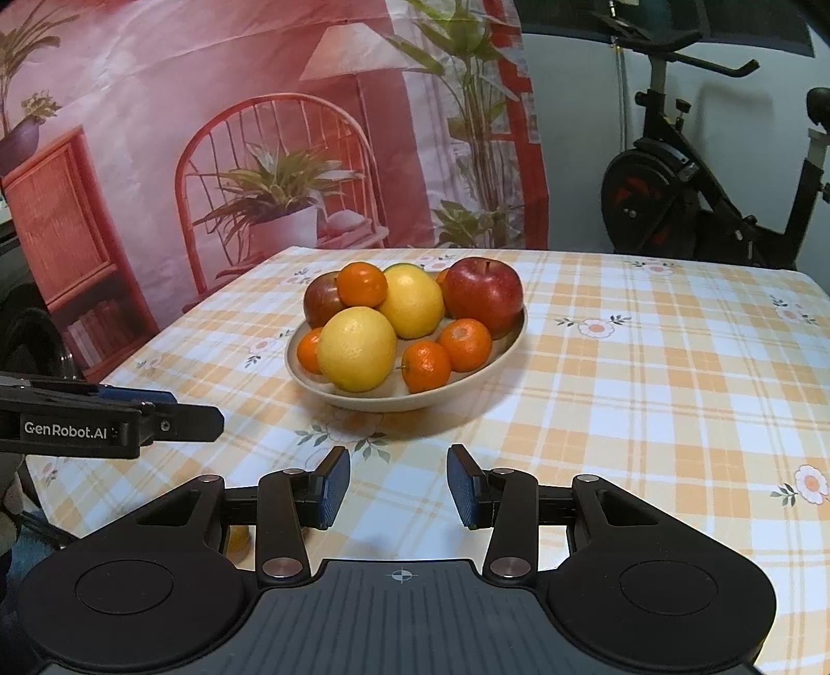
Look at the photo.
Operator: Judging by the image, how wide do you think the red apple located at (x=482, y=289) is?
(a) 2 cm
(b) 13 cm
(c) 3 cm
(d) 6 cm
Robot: d
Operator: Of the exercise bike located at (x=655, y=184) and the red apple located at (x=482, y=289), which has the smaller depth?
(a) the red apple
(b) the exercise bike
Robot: a
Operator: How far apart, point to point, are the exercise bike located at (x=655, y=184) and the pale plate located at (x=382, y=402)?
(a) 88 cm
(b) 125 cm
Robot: b
